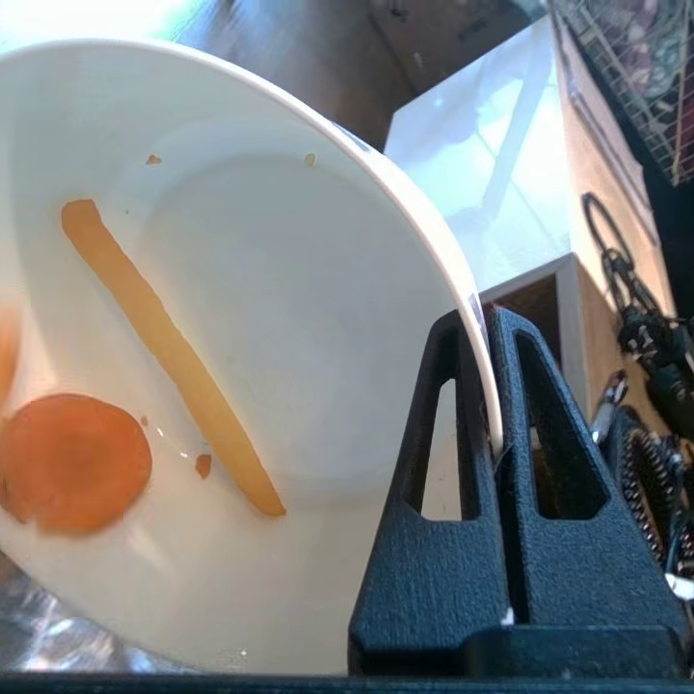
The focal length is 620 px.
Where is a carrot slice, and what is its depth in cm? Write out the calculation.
Position in the image: (70, 463)
Opposite edges: (44, 532), (98, 399)
Span in the image = √((98 - 44)² + (532 - 399)²) = 144 px
Actual span ≈ 3.1 cm
Depth = focal length × actual span / span in the image = 620 × 3.1 / 144 = 13.3 cm
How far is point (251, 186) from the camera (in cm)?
13.3
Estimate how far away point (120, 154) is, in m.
0.125
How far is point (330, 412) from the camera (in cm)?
15.4
